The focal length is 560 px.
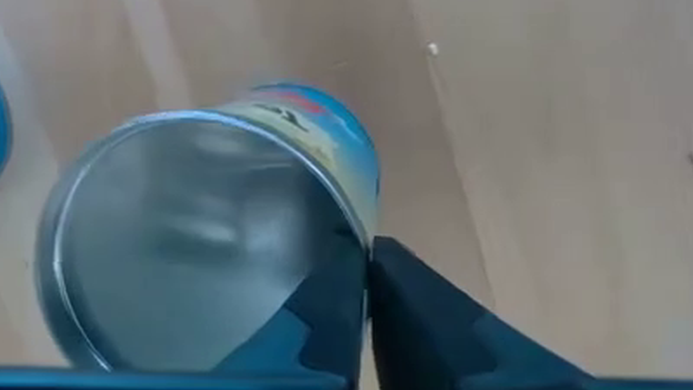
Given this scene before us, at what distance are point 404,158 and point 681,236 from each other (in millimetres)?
96

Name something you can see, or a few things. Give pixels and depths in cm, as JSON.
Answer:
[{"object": "can", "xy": [184, 262], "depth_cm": 12.8}]

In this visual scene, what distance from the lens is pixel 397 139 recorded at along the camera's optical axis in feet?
0.621

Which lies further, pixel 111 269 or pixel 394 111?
pixel 394 111

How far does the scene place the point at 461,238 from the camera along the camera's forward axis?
19.9 cm

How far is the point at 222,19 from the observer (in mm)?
180

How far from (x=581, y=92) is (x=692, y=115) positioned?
0.035m

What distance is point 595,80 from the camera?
0.590 feet

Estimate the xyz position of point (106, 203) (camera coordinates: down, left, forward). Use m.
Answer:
(0.002, 0.054, 0.122)

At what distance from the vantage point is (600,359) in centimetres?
21.0

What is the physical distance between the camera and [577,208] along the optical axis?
0.193m

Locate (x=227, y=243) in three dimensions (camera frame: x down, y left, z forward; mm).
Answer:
(11, 28, 129)

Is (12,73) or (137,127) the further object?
(12,73)

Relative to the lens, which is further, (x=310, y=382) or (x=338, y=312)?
(x=338, y=312)

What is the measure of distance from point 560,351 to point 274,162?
0.140 m

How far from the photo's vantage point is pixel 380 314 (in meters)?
0.090

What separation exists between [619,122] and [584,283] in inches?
2.24

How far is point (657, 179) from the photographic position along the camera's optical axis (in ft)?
0.619
